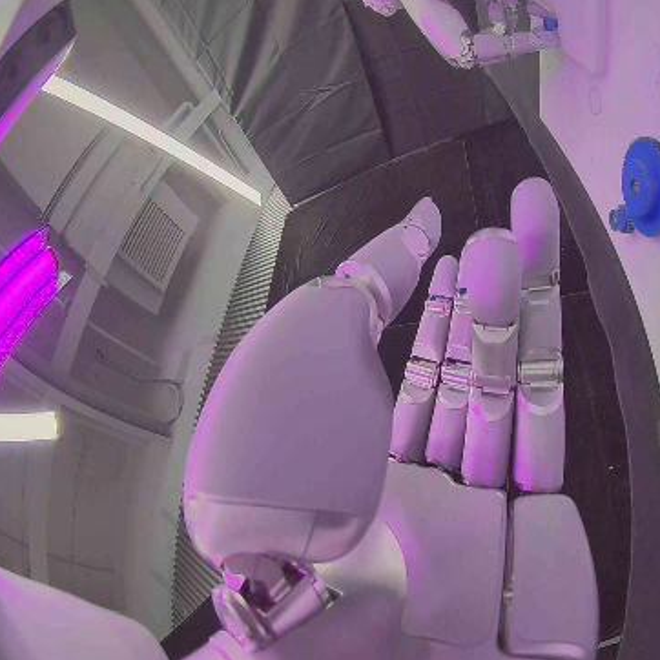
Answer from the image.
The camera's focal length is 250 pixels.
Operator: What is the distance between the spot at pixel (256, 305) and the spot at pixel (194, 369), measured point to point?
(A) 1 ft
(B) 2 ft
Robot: B
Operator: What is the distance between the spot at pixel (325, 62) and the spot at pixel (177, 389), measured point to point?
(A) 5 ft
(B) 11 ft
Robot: A
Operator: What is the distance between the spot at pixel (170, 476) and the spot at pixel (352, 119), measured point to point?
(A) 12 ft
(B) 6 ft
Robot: B
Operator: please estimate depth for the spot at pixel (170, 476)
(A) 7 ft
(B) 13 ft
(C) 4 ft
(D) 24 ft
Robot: C
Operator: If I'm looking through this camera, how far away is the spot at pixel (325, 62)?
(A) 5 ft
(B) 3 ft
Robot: B
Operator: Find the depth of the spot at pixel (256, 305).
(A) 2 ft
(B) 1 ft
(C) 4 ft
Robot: C
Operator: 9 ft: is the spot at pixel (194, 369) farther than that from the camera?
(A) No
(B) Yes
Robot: A
